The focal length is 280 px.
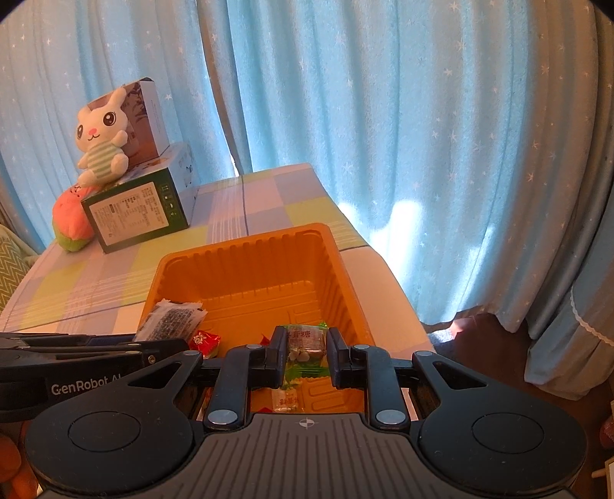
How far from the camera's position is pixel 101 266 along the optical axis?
460mm

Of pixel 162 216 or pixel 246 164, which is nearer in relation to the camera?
pixel 162 216

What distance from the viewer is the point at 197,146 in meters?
0.662

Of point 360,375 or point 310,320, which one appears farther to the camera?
point 310,320

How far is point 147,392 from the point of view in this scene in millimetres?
61

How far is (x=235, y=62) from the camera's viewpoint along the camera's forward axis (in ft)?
1.839

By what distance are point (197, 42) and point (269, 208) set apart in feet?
1.519

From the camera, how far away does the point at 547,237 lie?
0.736m

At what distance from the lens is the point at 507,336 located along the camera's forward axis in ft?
3.365

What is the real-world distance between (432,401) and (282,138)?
76.5 cm

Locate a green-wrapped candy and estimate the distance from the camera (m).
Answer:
[304, 346], 0.130 m

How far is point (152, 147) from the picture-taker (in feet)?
1.683

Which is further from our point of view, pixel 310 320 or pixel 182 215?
pixel 182 215

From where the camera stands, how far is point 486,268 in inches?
36.20

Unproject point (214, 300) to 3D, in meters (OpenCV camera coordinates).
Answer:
(-0.116, 0.045, 0.358)

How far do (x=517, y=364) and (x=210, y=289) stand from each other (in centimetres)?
122.2

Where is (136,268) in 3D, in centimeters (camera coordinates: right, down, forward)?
(-28.9, 0.5, 43.7)

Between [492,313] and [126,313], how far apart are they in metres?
1.367
